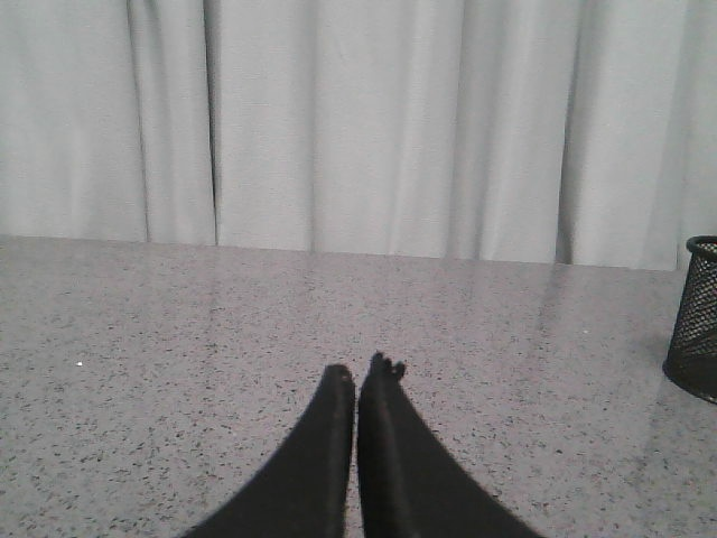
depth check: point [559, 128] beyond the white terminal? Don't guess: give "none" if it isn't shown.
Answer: none
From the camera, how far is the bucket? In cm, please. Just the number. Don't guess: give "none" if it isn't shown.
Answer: 37.5
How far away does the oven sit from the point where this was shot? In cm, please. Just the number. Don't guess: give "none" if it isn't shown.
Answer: none
